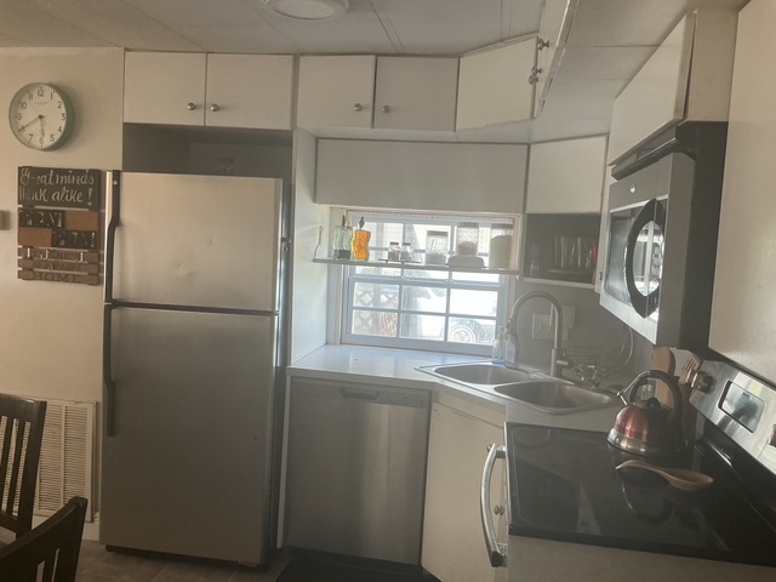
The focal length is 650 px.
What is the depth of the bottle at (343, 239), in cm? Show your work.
Endpoints: (344, 214), (341, 258)
Physical span ≈ 21.6 cm
Span in the image = sqrt((344 - 341)^2 + (258 - 214)^2) = 44 px
Depth = focal length * physical span / span in the image = 650 * 21.6 / 44 = 319.1 cm
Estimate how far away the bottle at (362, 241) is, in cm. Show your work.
Endpoints: (363, 217), (359, 260)
Physical span ≈ 21.1 cm
Span in the image = sqrt((363 - 359)^2 + (260 - 217)^2) = 43 px
Depth = focal length * physical span / span in the image = 650 * 21.1 / 43 = 319.0 cm
